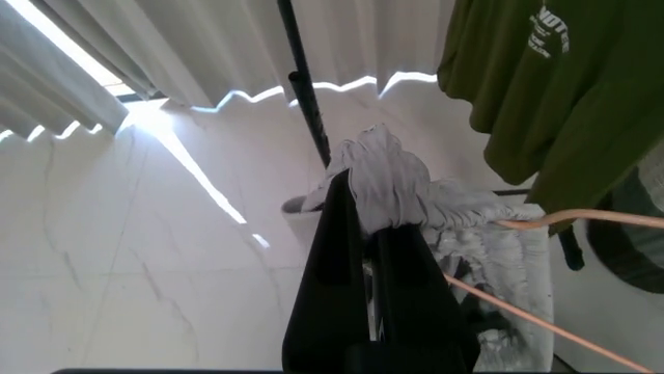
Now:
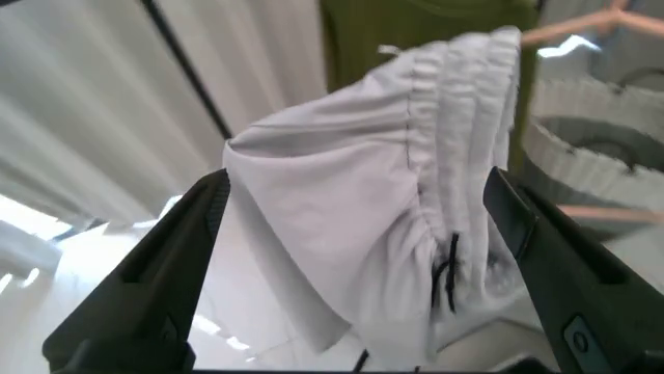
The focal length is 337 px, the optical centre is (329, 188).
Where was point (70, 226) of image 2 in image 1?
[132, 91]
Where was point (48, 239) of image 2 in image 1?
[115, 98]
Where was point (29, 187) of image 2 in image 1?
[103, 43]
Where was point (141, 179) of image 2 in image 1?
[207, 64]
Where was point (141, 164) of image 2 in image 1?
[210, 49]
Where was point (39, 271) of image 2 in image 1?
[102, 127]
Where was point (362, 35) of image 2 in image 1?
out of view
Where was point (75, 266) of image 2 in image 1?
[133, 131]
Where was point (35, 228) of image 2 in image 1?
[105, 84]
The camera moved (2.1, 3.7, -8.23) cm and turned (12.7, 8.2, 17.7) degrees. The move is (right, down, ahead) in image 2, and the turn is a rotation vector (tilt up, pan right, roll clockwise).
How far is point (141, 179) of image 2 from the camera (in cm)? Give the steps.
In image 1: (207, 64)
Lens distortion: small
Corrected for the turn = (207, 64) rotated by (-12.7, -8.2, -17.7) degrees = (134, 188)
Parallax in y = 188 − 179 = 9 px, too small to triangulate
Depth by eye ≈ 148.0 cm
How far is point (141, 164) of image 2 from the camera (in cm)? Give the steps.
In image 1: (210, 49)
Lens distortion: small
Corrected for the turn = (210, 49) rotated by (-12.7, -8.2, -17.7) degrees = (134, 173)
Parallax in y = 173 − 164 = 9 px, too small to triangulate
Depth by eye ≈ 143.4 cm
